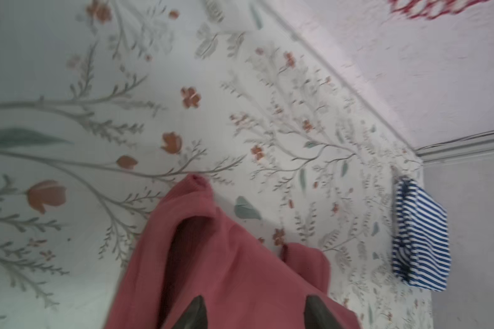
fingertip-to-ribbed cloth seen at x=422, y=255 distance - 40.4 centimetres
